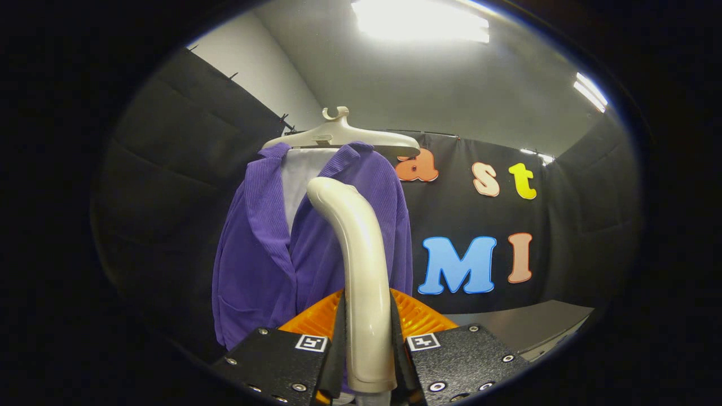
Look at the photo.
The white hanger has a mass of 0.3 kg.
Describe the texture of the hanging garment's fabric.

The fabric has fine ribbed lines like corduroy.

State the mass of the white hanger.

The white hanger has a mass of 0.3 kg.

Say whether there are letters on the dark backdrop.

Yes, several colorful letters.

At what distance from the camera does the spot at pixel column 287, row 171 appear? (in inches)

12.7 inches

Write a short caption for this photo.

Purple jacket on a hanger facing a robot gripper

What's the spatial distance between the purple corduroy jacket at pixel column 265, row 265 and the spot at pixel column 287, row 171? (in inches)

7.9 inches

